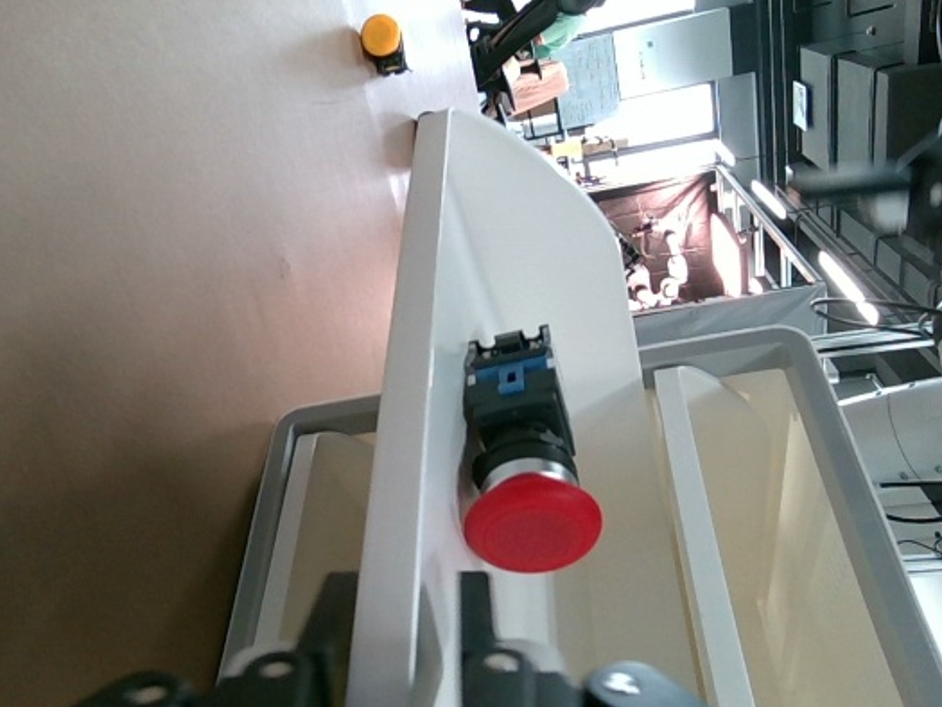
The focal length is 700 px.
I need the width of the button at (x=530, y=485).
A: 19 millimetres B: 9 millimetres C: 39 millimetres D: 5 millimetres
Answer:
C
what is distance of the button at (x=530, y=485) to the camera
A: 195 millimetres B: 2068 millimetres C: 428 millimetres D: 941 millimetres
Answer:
A
